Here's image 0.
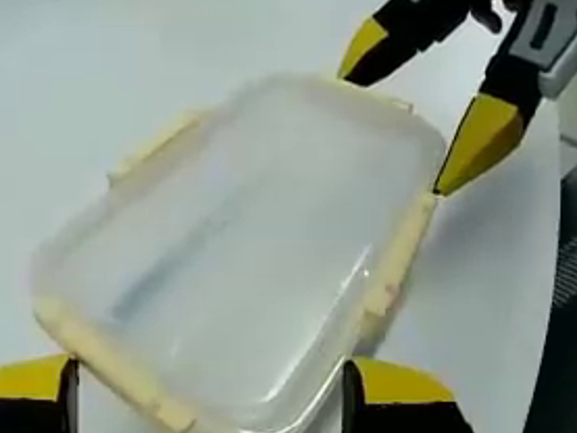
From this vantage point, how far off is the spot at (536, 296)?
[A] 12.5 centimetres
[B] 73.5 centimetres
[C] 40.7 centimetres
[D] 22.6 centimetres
[D] 22.6 centimetres
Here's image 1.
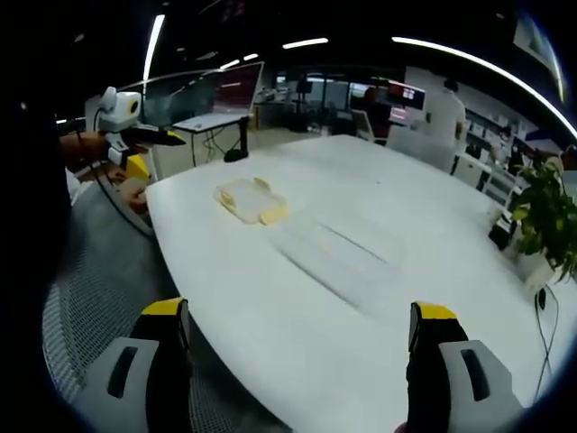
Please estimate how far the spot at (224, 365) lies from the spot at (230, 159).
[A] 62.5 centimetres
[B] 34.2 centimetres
[A] 62.5 centimetres
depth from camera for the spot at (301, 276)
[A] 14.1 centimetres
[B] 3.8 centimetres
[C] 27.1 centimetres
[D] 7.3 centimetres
[C] 27.1 centimetres
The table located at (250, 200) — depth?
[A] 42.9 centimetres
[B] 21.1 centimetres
[A] 42.9 centimetres
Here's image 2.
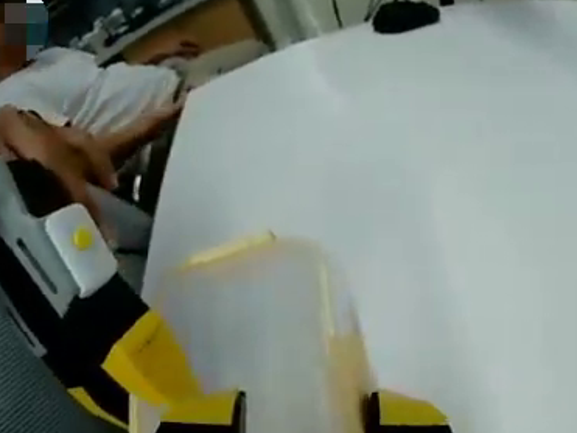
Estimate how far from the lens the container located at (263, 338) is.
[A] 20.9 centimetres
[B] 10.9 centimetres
[A] 20.9 centimetres
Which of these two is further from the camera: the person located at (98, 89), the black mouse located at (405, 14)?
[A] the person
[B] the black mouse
[A] the person
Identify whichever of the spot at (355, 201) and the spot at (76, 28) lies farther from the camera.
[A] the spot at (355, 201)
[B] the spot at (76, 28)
[B] the spot at (76, 28)
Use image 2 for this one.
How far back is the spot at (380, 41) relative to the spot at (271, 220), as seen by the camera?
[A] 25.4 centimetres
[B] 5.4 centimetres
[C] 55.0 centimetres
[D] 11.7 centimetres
[D] 11.7 centimetres
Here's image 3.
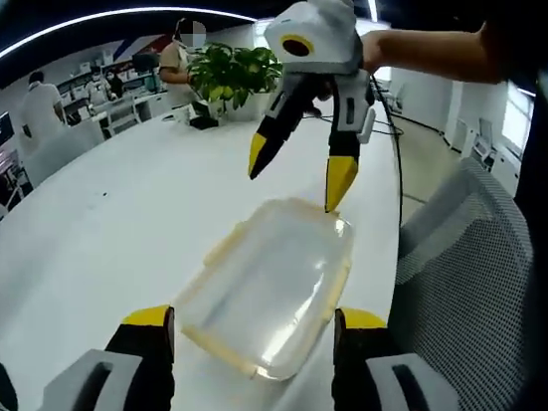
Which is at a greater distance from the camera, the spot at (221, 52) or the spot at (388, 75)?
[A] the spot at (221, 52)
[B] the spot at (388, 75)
[B] the spot at (388, 75)
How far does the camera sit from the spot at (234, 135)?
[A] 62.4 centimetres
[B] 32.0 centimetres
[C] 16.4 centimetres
[A] 62.4 centimetres
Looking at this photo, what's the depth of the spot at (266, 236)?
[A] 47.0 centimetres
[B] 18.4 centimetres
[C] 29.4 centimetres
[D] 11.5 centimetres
[C] 29.4 centimetres
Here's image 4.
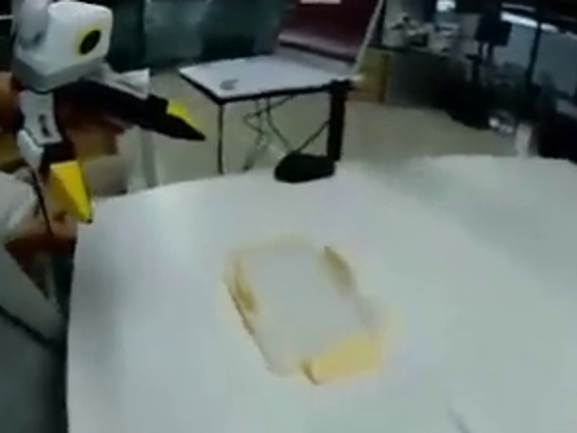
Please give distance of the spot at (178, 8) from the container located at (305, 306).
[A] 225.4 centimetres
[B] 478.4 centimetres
[B] 478.4 centimetres
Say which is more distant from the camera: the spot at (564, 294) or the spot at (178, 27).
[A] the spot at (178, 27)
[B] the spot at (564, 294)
[A] the spot at (178, 27)
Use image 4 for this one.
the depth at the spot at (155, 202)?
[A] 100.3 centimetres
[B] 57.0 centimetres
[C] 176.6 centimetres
[B] 57.0 centimetres
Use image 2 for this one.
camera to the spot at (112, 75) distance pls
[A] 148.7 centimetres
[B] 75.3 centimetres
[B] 75.3 centimetres
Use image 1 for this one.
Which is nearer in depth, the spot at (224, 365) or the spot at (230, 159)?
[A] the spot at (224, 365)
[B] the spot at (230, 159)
[A] the spot at (224, 365)
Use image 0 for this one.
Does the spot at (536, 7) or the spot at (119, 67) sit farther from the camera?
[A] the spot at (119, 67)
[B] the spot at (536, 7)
[A] the spot at (119, 67)
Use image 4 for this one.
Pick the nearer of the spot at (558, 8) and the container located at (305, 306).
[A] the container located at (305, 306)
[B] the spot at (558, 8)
[A] the container located at (305, 306)
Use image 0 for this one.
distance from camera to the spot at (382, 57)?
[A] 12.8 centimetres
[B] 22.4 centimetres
[B] 22.4 centimetres
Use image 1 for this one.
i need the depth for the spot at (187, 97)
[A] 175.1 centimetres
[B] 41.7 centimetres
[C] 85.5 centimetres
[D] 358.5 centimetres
[D] 358.5 centimetres
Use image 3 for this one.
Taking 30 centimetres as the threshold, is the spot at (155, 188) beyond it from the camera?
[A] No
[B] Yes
[B] Yes
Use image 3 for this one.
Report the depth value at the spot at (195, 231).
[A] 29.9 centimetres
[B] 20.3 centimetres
[A] 29.9 centimetres
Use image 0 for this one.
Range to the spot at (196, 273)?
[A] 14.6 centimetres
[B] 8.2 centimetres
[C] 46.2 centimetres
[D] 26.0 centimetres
[A] 14.6 centimetres
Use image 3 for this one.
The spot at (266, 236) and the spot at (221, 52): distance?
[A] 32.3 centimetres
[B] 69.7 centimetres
[B] 69.7 centimetres
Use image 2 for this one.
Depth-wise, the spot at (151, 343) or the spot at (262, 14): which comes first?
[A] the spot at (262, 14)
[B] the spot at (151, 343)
[B] the spot at (151, 343)
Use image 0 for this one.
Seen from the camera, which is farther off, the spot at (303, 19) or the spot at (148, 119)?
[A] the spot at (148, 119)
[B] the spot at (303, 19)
[B] the spot at (303, 19)
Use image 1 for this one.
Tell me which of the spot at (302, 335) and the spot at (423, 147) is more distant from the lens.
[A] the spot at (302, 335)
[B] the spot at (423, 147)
[B] the spot at (423, 147)
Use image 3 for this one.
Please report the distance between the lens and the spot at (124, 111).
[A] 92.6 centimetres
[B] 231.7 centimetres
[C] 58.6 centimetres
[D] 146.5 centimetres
[B] 231.7 centimetres
